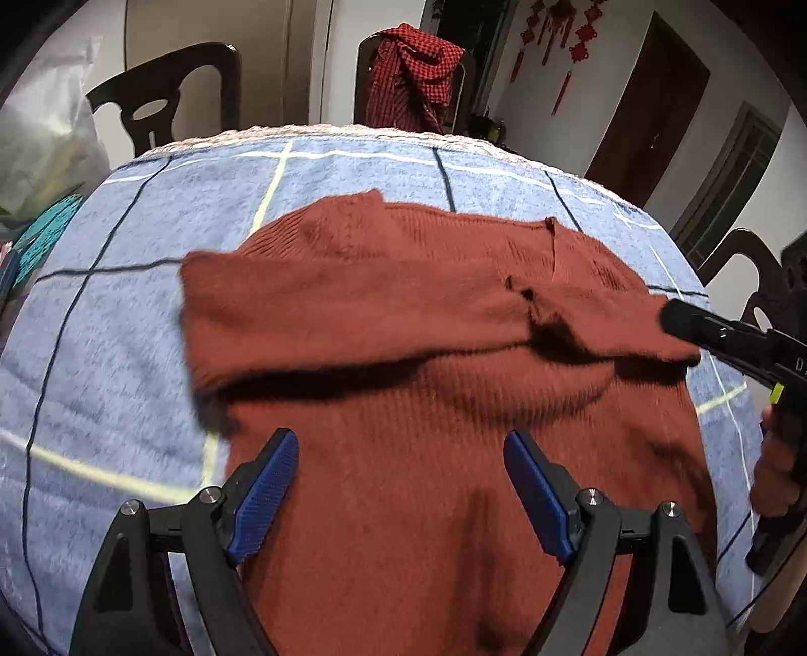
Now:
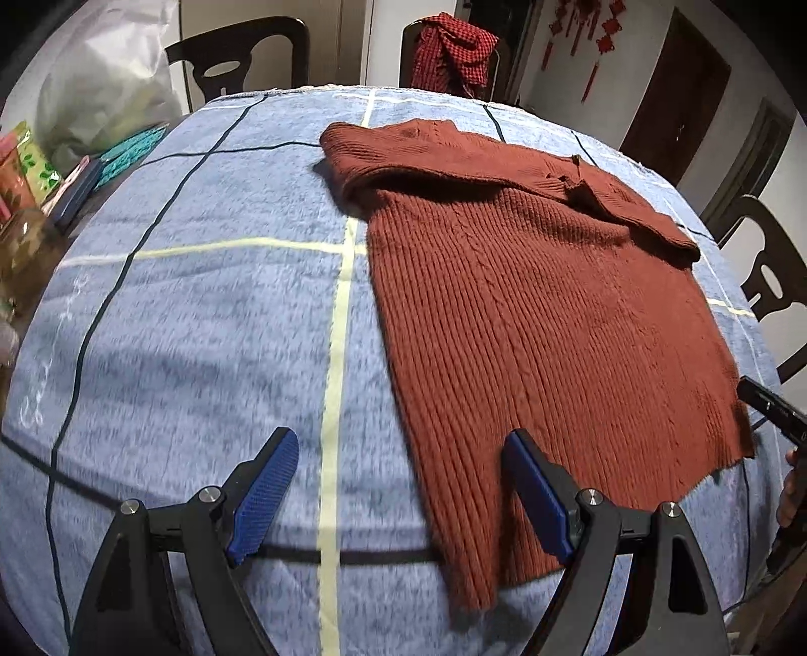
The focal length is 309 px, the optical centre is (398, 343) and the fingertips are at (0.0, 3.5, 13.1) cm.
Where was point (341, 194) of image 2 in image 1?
[195, 393]
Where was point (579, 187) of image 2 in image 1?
[550, 323]
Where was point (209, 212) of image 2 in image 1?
[78, 399]
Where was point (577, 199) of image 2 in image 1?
[545, 334]
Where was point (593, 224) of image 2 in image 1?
[562, 388]
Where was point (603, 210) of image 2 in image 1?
[581, 349]
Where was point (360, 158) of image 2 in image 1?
[216, 326]
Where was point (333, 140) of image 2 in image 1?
[188, 287]
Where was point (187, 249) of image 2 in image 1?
[66, 464]
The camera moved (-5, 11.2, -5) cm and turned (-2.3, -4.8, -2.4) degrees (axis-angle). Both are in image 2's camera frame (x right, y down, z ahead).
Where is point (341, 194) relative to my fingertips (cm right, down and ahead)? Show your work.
Same point in image 1: (195, 393)
Lens distortion: too large to triangulate
Depth by eye ≈ 18.3 cm
Right of the camera ≈ -3.7 cm
Down from the camera ≈ -9.7 cm
From the fingertips = (right, down, depth) - fingertips = (-3.7, -9.7, 18.3) - (0.0, 3.5, 13.1) = (-3.7, -13.2, 5.2) cm
Between the fingers? no
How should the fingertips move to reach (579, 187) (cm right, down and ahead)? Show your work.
Same point in image 1: (550, 323)
Lens distortion: too large to triangulate
Depth by eye ≈ 20.1 cm
Right of the camera ≈ 15.1 cm
Down from the camera ≈ -13.0 cm
From the fingertips = (right, down, depth) - fingertips = (15.1, -13.0, 20.1) - (0.0, 3.5, 13.1) = (15.1, -16.5, 7.0) cm
Between the fingers? no
